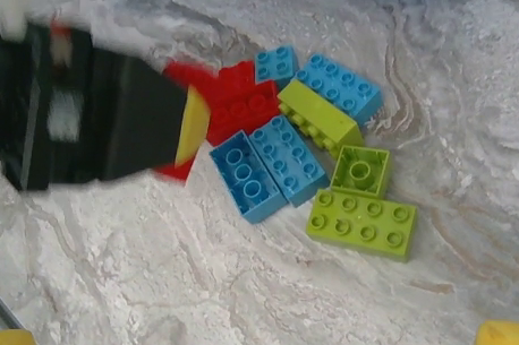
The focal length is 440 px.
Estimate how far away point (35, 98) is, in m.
0.156
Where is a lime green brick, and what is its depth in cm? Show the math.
Location: (351, 221)
Opposite edges: (311, 211), (411, 234)
Apparent size = √((411 − 311)² + (234 − 211)²) = 103 px
Actual size ≈ 6.3 cm
Depth = focal length × actual size ÷ apparent size = 440 × 6.3 ÷ 103 = 26.9 cm
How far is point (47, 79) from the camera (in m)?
0.157
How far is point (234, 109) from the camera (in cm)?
34.9
